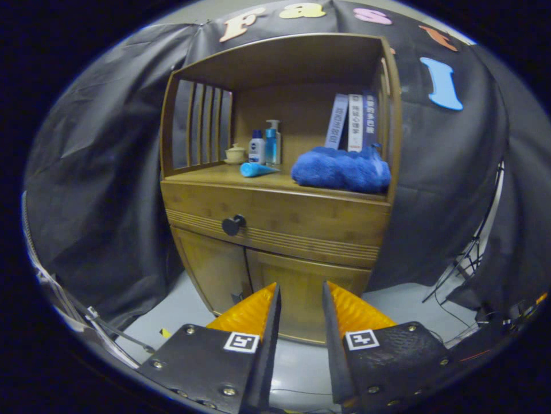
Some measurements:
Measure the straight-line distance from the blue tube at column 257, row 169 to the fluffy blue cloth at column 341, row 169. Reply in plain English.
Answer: Best guess: 19.8 cm.
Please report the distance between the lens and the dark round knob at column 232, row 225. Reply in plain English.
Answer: The dark round knob at column 232, row 225 sits about 34.7 cm away.
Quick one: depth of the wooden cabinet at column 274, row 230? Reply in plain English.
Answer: The depth is 35.8 cm.
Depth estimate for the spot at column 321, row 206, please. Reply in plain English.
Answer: Roughly 30.5 cm from the viewpoint.
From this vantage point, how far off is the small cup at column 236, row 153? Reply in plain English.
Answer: About 63.1 cm.
